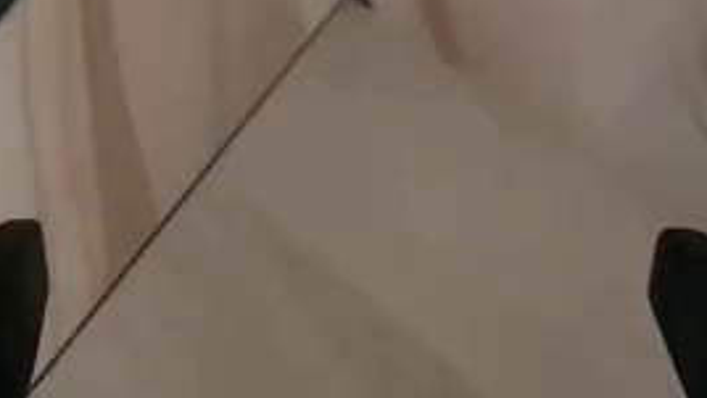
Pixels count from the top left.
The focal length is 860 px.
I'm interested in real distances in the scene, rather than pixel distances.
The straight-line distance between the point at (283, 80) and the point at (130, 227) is 9.7 centimetres.
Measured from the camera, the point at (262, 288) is 26.5 centimetres away.
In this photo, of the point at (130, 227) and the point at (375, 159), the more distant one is the point at (130, 227).
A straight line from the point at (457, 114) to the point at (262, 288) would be 8.0 centimetres long.
